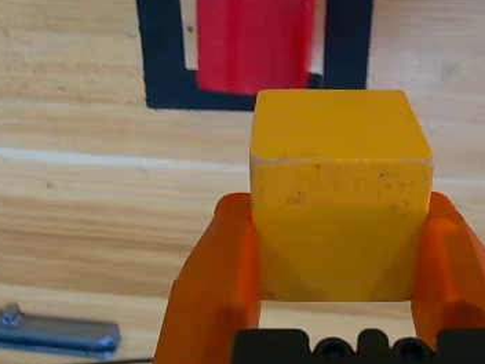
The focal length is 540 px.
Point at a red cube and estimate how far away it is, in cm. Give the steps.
Location: (254, 10)
Edges: (197, 26), (311, 34)
Apparent span = sqrt((311 - 197)**2 + (34 - 26)**2) = 114 px
Physical span ~ 4.1 cm
Distance = focal length * physical span / apparent span = 540 * 4.1 / 114 = 19.4 cm
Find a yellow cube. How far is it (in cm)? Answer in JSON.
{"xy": [341, 159], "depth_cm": 12.0}
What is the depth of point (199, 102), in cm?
25.1
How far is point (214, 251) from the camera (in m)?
0.118
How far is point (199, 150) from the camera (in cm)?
26.4
